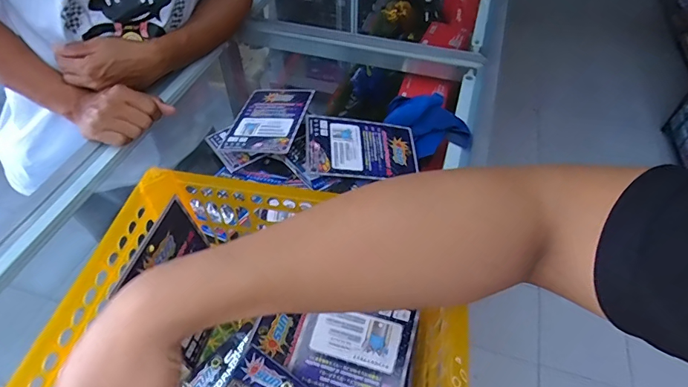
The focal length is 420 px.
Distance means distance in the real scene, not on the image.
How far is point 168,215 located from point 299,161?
0.26 metres

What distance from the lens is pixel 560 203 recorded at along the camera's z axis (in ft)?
0.79

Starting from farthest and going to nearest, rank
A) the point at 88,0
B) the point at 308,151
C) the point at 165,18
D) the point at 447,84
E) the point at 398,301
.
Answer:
the point at 447,84 → the point at 165,18 → the point at 88,0 → the point at 308,151 → the point at 398,301

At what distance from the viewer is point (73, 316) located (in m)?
0.30

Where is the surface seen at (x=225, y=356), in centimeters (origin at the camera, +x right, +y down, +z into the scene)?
(-12.3, 17.0, 44.3)

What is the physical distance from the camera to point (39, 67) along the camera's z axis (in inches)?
26.62

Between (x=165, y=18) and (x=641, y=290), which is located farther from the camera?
(x=165, y=18)

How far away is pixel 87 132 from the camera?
640 millimetres

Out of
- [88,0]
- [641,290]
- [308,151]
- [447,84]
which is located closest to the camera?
[641,290]

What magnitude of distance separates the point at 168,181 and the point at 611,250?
33.1cm

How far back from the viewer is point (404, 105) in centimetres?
66.6

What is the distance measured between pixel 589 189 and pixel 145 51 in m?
0.66

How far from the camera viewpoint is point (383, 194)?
0.26 meters

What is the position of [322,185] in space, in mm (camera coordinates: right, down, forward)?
(-29, -12, 587)

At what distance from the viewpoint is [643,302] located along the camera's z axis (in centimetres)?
20.7

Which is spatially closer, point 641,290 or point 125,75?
point 641,290

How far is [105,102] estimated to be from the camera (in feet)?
2.06

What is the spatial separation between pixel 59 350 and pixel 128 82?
20.27 inches

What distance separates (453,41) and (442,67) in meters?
0.15

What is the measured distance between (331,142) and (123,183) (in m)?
0.52

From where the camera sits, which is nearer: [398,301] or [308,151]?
[398,301]

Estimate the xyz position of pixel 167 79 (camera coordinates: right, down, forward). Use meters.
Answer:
(-0.330, -0.214, 0.786)

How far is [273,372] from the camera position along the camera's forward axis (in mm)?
384
